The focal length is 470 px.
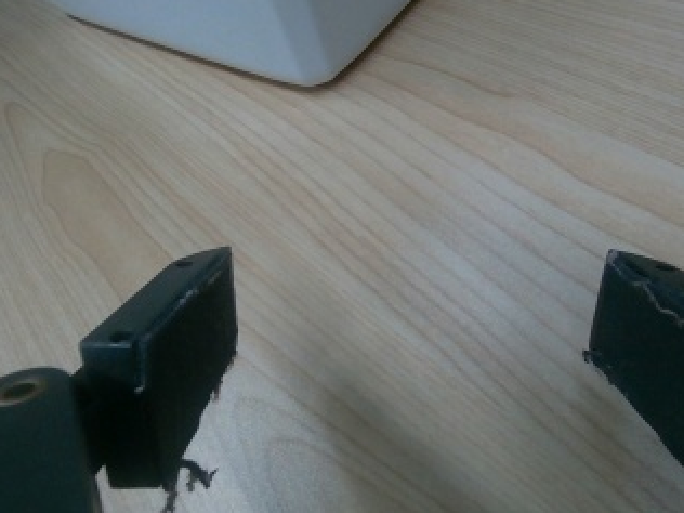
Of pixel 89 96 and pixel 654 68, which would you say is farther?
pixel 89 96

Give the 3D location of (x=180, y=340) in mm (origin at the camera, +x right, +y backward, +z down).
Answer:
(-25, -73, 13)

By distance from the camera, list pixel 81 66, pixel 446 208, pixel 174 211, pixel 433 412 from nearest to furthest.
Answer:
pixel 433 412, pixel 446 208, pixel 174 211, pixel 81 66

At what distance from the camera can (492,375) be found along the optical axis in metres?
0.112

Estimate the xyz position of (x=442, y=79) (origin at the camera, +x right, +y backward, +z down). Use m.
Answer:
(0.038, -0.172, -0.066)

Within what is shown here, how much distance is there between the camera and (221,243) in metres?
0.157

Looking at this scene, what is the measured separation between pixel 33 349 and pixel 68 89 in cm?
14.4

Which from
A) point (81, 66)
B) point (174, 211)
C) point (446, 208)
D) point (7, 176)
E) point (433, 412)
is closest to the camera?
point (433, 412)

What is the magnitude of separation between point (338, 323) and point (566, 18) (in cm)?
14.5

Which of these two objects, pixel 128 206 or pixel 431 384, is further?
pixel 128 206

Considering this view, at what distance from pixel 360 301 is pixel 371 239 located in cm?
2.1

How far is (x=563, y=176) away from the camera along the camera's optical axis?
0.446 feet

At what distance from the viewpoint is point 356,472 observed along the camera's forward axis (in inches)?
4.29

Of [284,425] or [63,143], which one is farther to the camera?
[63,143]

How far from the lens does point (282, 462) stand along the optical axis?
0.376ft

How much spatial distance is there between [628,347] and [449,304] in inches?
1.97

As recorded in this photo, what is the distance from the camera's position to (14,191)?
20.3cm

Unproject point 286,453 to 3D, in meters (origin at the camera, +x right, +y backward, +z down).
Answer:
(-0.013, -0.116, 0.048)

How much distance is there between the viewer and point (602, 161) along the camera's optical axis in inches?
5.33

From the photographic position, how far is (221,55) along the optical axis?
19.5 centimetres

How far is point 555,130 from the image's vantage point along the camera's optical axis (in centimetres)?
14.6

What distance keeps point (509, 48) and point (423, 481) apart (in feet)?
0.496

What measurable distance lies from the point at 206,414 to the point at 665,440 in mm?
104
